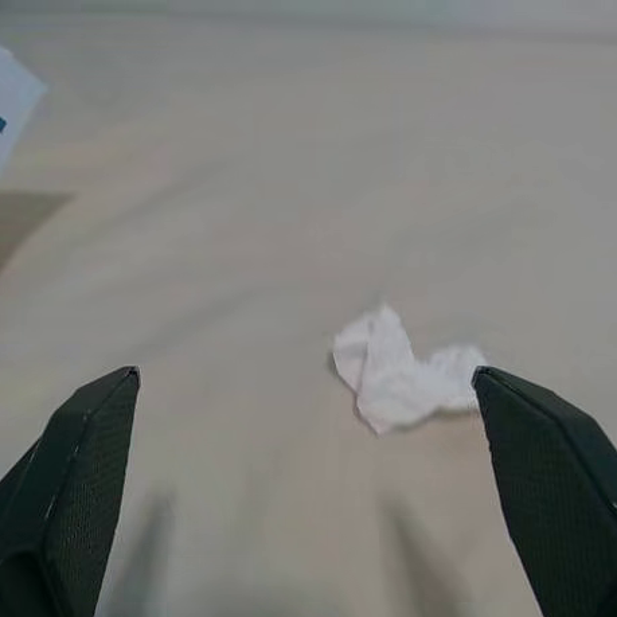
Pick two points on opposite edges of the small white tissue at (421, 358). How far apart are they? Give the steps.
Real size: about 5.8 cm
Opposite edges: (343, 379), (473, 346)
Apparent size = sqrt((473 - 343)^2 + (379 - 346)^2) = 134 px
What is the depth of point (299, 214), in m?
0.362
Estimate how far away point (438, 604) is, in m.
0.158
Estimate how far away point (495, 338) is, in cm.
25.0
